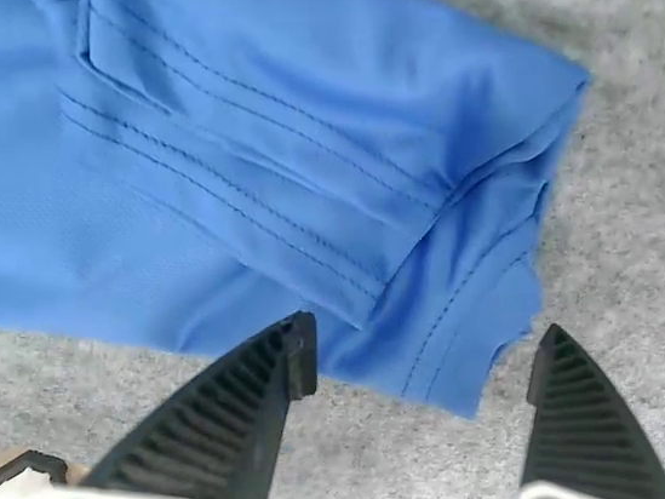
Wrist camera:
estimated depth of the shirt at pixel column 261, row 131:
15.9 centimetres
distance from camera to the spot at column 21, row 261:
18.7 centimetres
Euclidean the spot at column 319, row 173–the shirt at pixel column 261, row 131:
2.1 centimetres
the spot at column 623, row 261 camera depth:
18.1 centimetres
